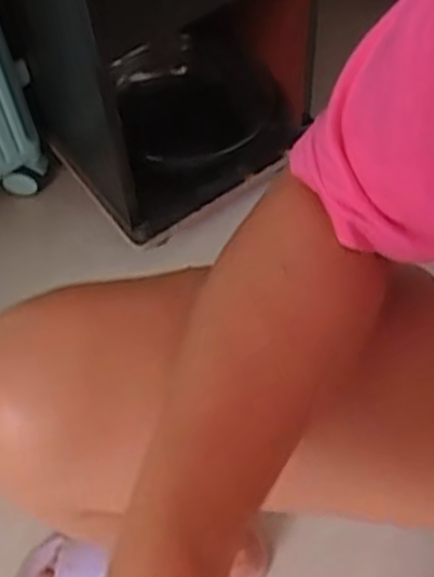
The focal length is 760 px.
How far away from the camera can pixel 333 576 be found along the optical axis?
2.639ft

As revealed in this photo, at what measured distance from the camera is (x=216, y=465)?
307 mm

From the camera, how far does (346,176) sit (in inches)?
13.53

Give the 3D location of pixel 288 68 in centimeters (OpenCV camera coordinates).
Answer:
(8.6, -26.5, 88.7)

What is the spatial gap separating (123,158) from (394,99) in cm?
54.9

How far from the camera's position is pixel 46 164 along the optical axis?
991 mm

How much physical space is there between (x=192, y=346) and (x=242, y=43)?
537 mm

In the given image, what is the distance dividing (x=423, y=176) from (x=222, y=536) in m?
0.163

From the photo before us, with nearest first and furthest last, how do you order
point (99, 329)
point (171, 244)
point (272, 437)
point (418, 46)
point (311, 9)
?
point (418, 46) < point (272, 437) < point (99, 329) < point (311, 9) < point (171, 244)

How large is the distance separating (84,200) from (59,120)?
0.107m

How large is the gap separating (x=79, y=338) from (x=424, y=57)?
0.673ft

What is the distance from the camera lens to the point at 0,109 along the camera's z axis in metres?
0.867

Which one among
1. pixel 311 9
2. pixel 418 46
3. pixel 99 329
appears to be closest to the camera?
pixel 418 46

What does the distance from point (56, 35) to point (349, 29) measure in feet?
1.403

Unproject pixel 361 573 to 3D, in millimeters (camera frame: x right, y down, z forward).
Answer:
(148, 289, 804)

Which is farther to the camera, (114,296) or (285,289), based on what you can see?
(114,296)

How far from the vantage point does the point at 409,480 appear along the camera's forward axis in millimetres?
449

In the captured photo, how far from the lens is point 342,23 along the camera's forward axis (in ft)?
3.331

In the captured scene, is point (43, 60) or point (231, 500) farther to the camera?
point (43, 60)

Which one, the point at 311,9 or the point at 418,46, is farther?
the point at 311,9

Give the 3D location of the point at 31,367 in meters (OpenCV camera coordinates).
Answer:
(-0.089, 0.037, 0.369)

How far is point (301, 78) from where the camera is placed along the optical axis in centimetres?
91.9

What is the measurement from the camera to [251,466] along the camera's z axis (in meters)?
0.321
